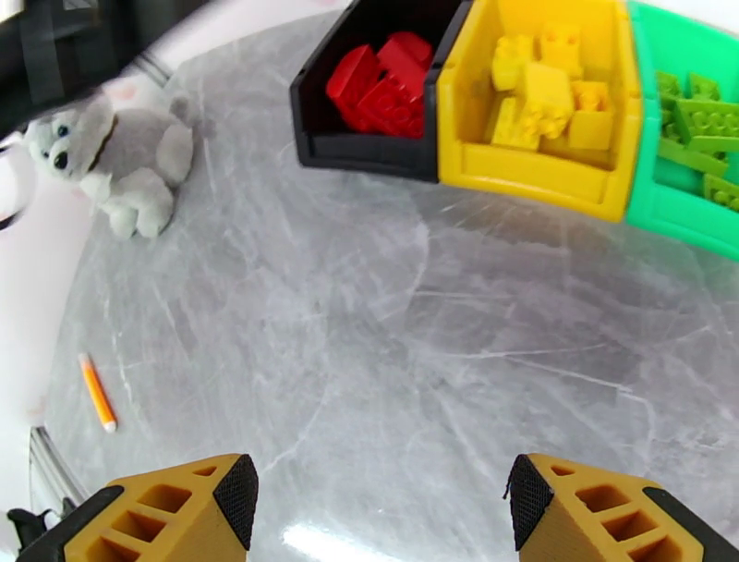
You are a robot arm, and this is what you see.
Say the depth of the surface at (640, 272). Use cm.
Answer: 20.4cm
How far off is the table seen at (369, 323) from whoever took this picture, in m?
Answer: 0.263m
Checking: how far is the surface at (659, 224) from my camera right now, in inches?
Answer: 6.9in
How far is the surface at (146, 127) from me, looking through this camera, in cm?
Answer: 35.0cm
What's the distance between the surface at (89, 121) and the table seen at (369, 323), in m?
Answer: 0.335m
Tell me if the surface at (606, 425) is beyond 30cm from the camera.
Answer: no
